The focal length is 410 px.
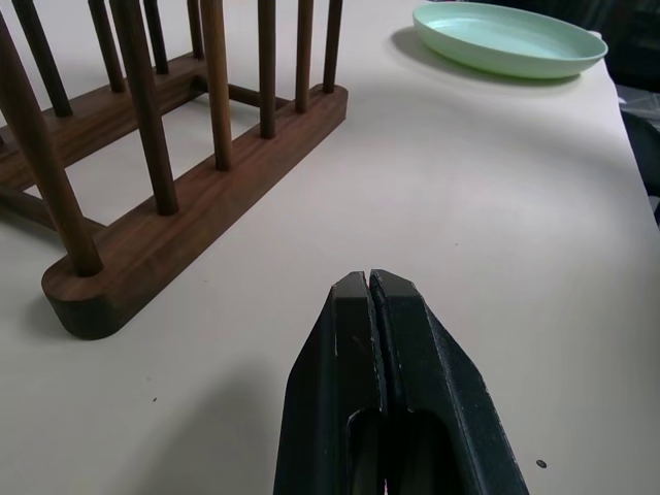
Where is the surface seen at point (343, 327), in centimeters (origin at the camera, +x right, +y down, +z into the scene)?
(0.2, 1.4, 7.2)

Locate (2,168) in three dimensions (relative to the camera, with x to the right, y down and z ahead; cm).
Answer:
(-14.6, -3.6, 17.8)

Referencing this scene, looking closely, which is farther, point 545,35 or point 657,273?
point 545,35

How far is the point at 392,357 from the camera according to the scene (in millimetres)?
66

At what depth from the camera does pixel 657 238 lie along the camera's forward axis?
0.214m

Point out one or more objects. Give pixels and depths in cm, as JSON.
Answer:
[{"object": "green plate", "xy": [506, 37], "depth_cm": 45.6}]

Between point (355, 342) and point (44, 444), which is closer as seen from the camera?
point (355, 342)

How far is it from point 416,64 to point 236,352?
0.334 metres

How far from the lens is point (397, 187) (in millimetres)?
221

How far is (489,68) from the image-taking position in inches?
14.38

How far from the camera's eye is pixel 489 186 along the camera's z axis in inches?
9.12

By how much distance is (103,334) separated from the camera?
0.133 m

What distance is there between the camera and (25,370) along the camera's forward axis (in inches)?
4.86

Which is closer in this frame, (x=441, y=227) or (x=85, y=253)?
(x=85, y=253)

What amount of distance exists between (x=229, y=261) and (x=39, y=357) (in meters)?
0.071

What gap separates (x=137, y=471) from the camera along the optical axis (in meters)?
0.105

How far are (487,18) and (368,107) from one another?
29.9 cm

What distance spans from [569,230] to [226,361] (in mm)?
182
